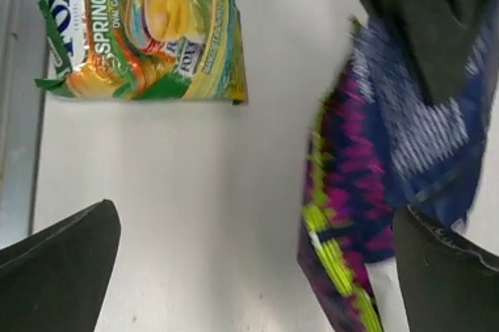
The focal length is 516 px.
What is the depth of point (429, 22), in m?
0.198
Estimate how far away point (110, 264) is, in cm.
14.4
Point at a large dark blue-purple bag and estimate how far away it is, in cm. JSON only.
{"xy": [415, 166], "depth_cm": 21.8}
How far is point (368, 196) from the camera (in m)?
0.214
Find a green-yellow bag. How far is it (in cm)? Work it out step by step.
Pixel: (138, 21)
Edges: (42, 16), (240, 23)
Span in pixels = sqrt((240 - 42)^2 + (23 - 16)^2) = 198 px
True span ≈ 14.0 cm
Depth = focal length * true span / span in pixels = 516 * 14.0 / 198 = 36.5 cm
